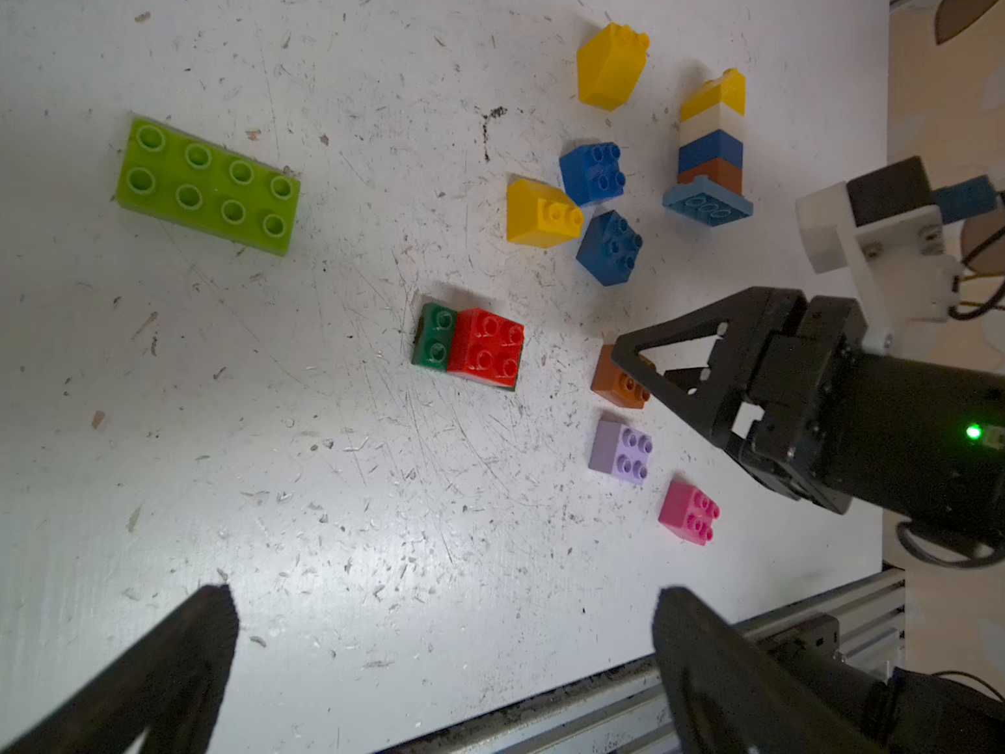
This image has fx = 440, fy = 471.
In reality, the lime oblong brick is 0.034 metres wide.
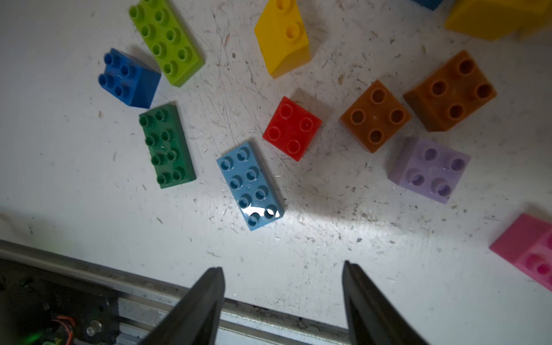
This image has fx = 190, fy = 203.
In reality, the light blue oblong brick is 0.033 metres wide.
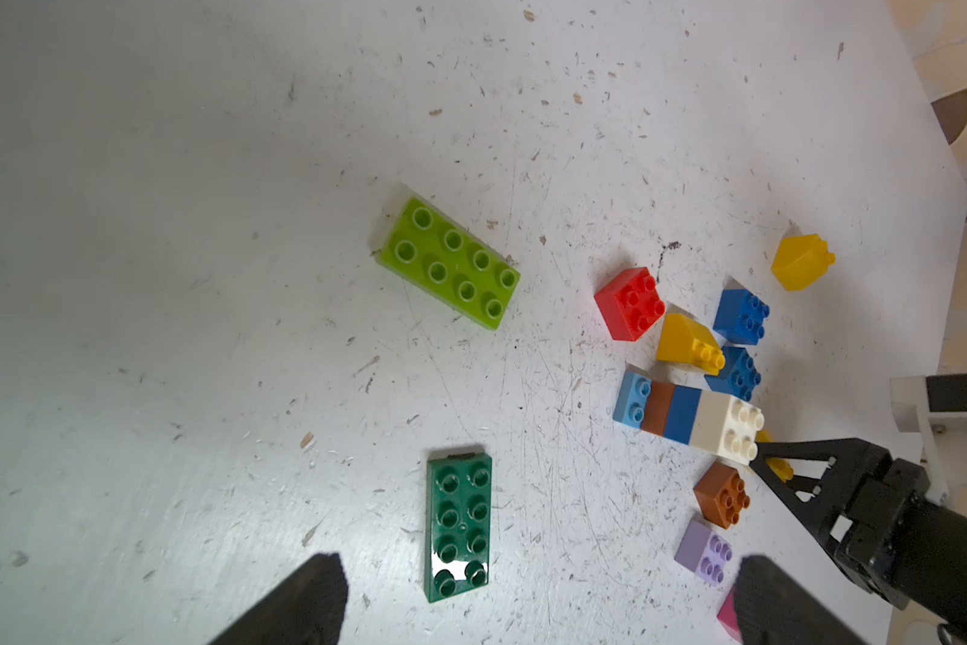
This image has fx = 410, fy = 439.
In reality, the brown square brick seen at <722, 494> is 0.038 metres wide.
